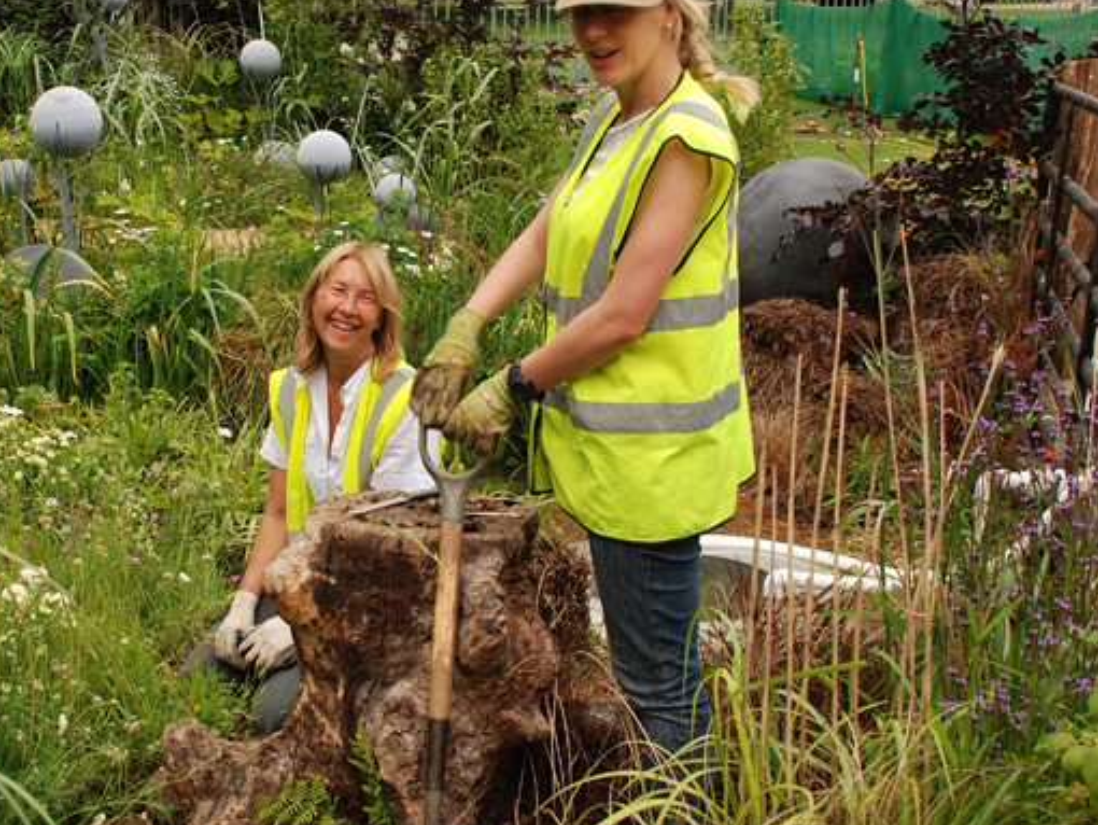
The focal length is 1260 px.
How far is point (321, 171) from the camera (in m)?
5.508
